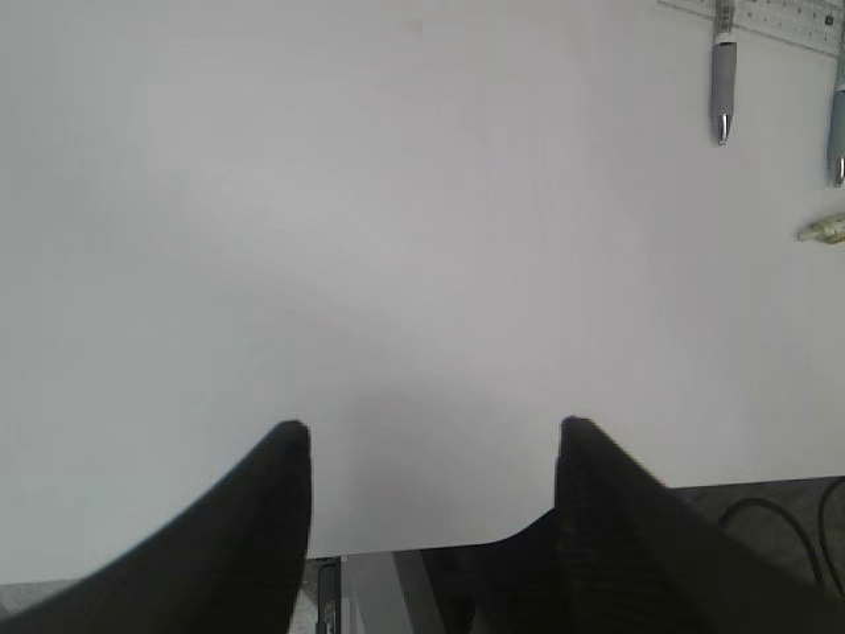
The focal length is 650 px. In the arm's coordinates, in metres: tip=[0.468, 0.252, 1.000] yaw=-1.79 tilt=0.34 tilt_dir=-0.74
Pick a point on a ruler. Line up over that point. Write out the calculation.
Ruler: pixel (802, 23)
Where the gripper would land: (353, 321)
Gap right in the picture ≈ 0.257 m
Gap up in the picture ≈ 0.171 m
Picture right, in the arm's axes = (cos(yaw), sin(yaw)) = (cos(-1.79), sin(-1.79)) = (-0.217, -0.976)
Picture up, in the arm's axes = (-sin(yaw), cos(yaw)) = (0.976, -0.217)
Move = gap right · picture right + gap up · picture up = 0.257 · (-0.217, -0.976) + 0.171 · (0.976, -0.217) = (0.111, -0.288) m
Target = tip + move = (0.468, 0.252) + (0.111, -0.288) = (0.579, -0.036) m
Length of the move = √(0.111² + (-0.288)²) = 0.309 m
Lined up already (within 0.02 m)? 0.309 ≥ 0.02, so no
